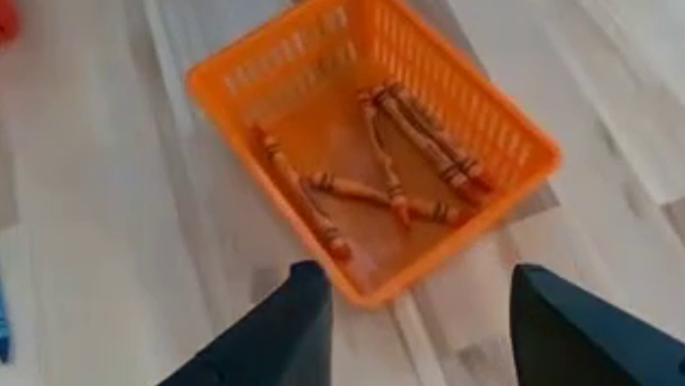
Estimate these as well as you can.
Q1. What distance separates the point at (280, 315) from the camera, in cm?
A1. 8.5 cm.

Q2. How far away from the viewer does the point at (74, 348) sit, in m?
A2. 0.348 m.

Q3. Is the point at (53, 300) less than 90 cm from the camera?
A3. Yes.

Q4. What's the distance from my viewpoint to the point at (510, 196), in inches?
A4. 11.7 in.

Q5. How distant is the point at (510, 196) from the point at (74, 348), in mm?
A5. 221 mm.

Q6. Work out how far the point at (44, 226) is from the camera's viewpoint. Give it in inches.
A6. 15.1 in.

